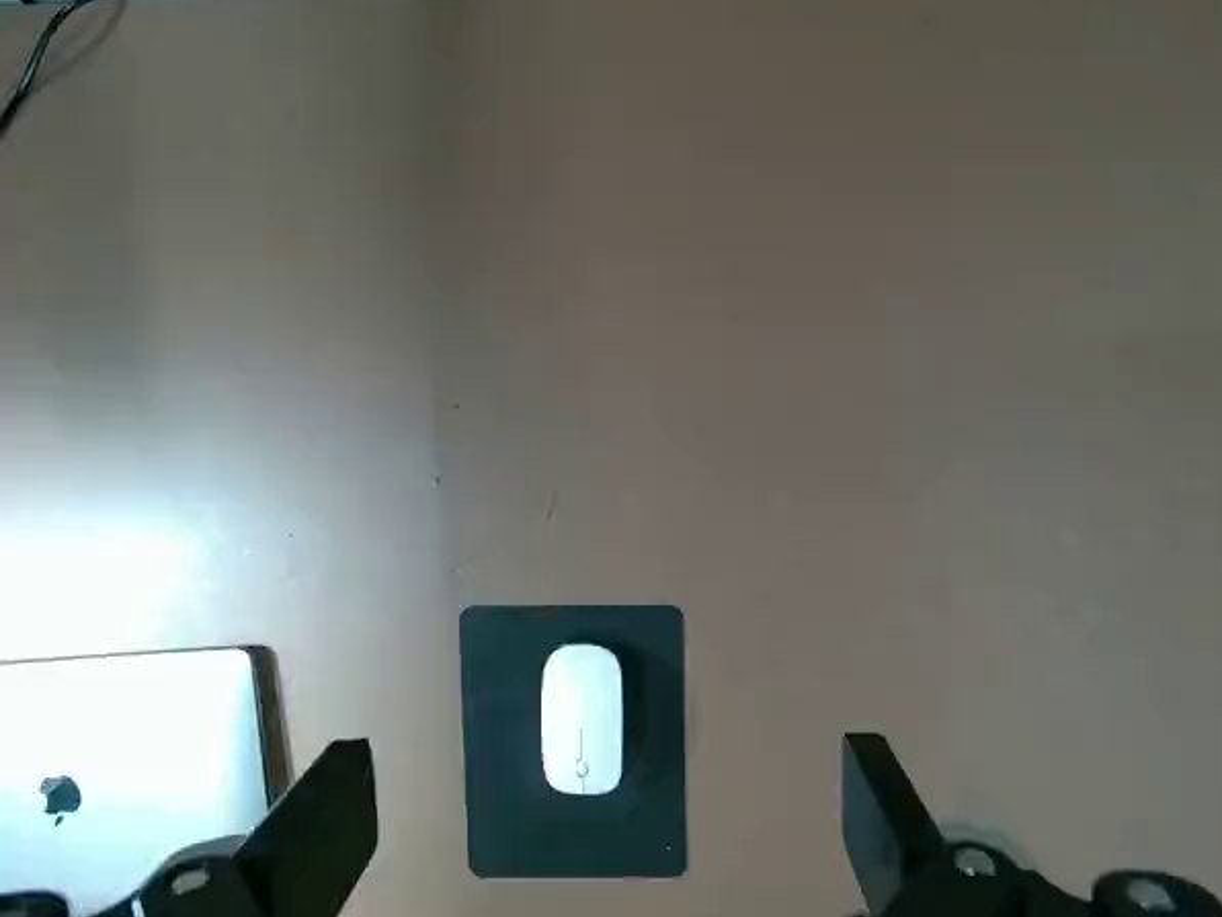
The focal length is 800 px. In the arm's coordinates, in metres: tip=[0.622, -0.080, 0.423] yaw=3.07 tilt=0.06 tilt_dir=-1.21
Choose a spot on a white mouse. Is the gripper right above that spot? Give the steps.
White mouse: pixel (581, 673)
Where the gripper would land: (664, 502)
Gap right in the picture ≈ -0.060 m
Gap up in the picture ≈ -0.120 m
Picture right, in the arm's axes = (cos(yaw), sin(yaw)) = (cos(3.07), sin(3.07)) = (-0.997, 0.072)
Picture up, in the arm's axes = (-sin(yaw), cos(yaw)) = (-0.072, -0.997)
Move = gap right · picture right + gap up · picture up = -0.060 · (-0.997, 0.072) + (-0.120) · (-0.072, -0.997) = (0.068, 0.115) m
New position = tip + move = (0.622, -0.080) + (0.068, 0.115) = (0.690, 0.035) m
Distance to move = √(0.068² + 0.115²) = 0.134 m
Lined up (within 0.02 m)? 0.134 ≥ 0.02, so no
